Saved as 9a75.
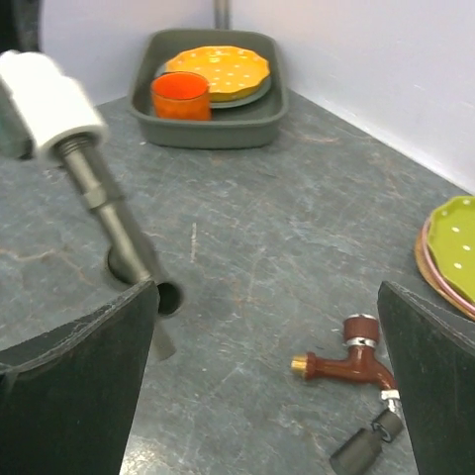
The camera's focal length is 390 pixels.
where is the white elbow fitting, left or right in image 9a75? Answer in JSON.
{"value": "left"}
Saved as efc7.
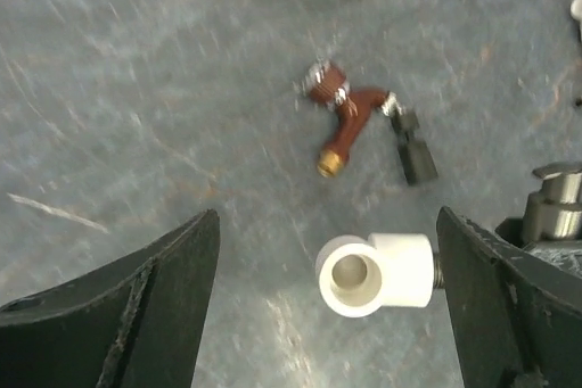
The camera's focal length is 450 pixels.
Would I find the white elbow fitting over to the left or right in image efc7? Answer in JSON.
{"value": "right"}
